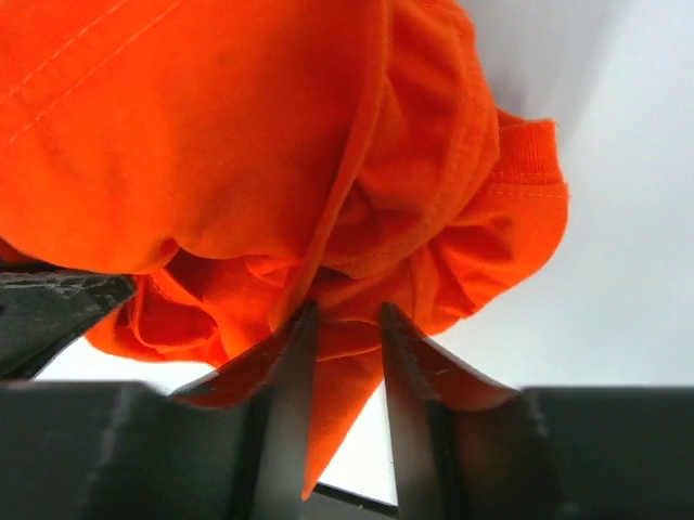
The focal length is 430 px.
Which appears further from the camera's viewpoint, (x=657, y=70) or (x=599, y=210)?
(x=599, y=210)

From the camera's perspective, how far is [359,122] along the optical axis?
10.6 centimetres

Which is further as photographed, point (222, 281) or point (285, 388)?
point (222, 281)

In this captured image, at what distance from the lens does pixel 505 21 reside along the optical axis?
5.68 inches

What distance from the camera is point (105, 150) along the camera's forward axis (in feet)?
0.328

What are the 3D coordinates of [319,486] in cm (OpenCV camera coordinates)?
(-2.2, 14.8, 27.9)

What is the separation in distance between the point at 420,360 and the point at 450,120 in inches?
2.49

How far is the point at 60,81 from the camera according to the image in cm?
9.2

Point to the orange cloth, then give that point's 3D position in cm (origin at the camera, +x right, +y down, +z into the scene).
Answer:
[218,130], at (-3.2, -3.2, 10.1)

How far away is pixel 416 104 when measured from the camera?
114 mm

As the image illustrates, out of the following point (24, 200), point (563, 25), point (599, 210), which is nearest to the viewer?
point (24, 200)

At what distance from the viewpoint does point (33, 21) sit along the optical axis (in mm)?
87

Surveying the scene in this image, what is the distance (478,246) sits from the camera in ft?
0.438

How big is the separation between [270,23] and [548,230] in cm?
9.6

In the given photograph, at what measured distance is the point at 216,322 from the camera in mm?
146

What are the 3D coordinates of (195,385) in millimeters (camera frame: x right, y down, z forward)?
(-29, 22, 77)

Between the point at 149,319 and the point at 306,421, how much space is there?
88mm

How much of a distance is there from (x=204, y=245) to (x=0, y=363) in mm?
71
